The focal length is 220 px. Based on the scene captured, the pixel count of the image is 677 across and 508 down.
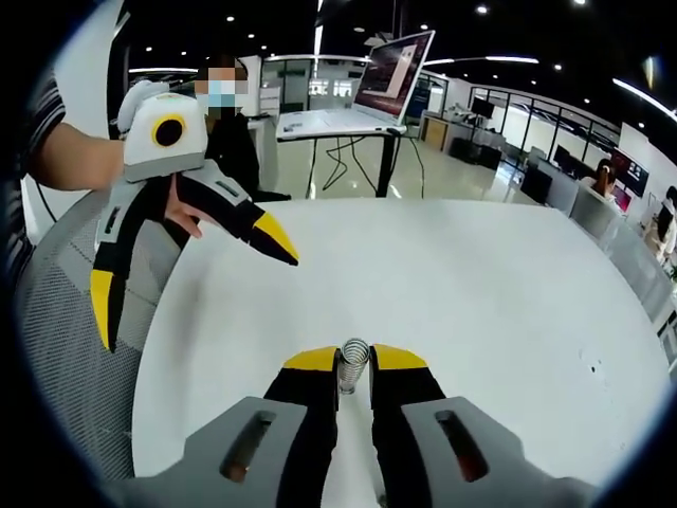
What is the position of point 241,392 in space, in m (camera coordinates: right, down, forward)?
(-0.094, 0.127, 0.156)

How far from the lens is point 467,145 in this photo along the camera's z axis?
3936 mm

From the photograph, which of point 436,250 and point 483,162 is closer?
point 436,250

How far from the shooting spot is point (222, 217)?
6.59 inches

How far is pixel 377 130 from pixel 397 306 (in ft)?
1.09

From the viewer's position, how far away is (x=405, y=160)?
3.55m

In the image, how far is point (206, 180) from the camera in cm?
15.9

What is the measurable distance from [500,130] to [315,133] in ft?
19.07

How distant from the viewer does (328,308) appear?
0.794 feet

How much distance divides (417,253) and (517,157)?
5.55 metres

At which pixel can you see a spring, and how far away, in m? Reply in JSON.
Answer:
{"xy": [353, 356], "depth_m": 0.117}

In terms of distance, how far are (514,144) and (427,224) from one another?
18.228 ft

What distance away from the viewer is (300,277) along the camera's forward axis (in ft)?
0.91

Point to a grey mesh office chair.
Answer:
(63, 318)

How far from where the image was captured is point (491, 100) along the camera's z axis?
12.276ft

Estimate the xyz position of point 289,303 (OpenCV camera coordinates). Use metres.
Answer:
(-0.065, 0.059, 0.244)

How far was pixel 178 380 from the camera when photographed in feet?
0.48

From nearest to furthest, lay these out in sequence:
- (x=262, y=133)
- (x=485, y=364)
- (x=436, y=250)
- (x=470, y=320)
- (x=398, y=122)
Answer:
(x=485, y=364), (x=470, y=320), (x=436, y=250), (x=398, y=122), (x=262, y=133)

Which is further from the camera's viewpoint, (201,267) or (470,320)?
(201,267)
